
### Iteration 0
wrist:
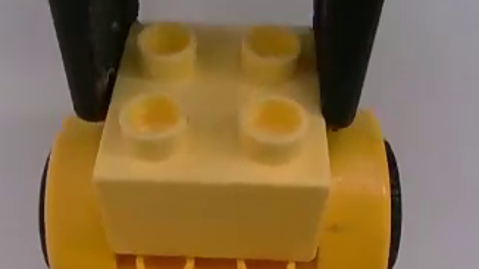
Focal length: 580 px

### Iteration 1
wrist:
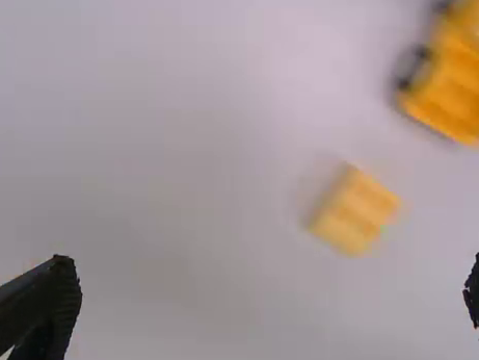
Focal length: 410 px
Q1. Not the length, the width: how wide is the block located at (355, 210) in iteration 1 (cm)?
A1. about 4.1 cm

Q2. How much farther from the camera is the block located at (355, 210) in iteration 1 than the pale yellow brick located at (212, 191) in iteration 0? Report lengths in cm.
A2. 15.2 cm

